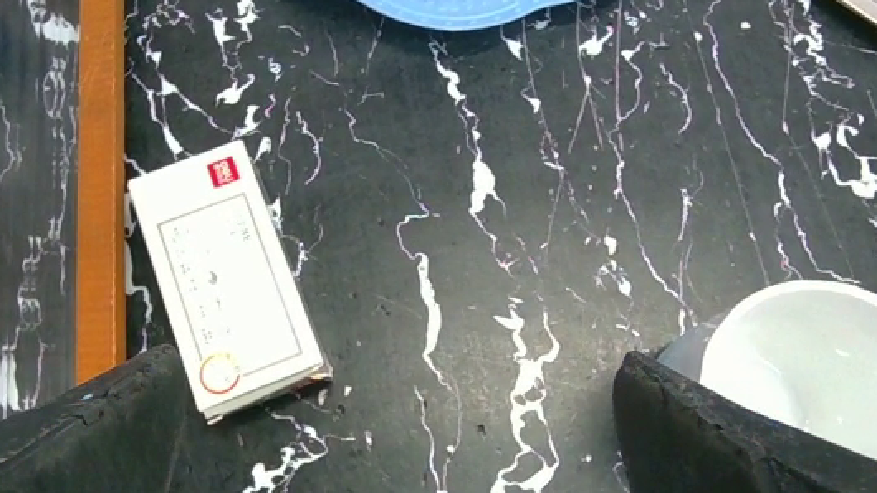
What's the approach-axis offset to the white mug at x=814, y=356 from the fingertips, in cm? ~6.9 centimeters.
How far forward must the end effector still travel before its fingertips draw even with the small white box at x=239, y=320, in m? ~0.098 meters.
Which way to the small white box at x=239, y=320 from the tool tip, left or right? Left.
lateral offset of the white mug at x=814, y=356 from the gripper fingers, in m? Right: 0.157 meters.
